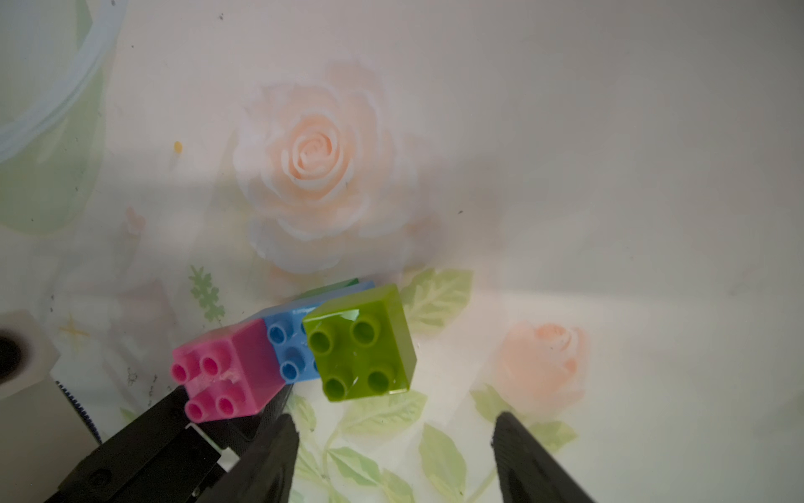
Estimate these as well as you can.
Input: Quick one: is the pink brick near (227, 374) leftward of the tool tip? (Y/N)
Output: Y
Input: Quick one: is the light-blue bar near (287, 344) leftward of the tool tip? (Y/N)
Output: Y
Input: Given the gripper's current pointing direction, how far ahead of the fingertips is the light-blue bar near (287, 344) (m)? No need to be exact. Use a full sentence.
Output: Along the tool axis, the light-blue bar near (287, 344) sits beyond the tool tip by 0.03 meters.
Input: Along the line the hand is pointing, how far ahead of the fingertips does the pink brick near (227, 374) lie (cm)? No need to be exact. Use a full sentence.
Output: Counting only the direction the gripper points, the pink brick near (227, 374) is ahead of the jaw tips by 2 centimeters.
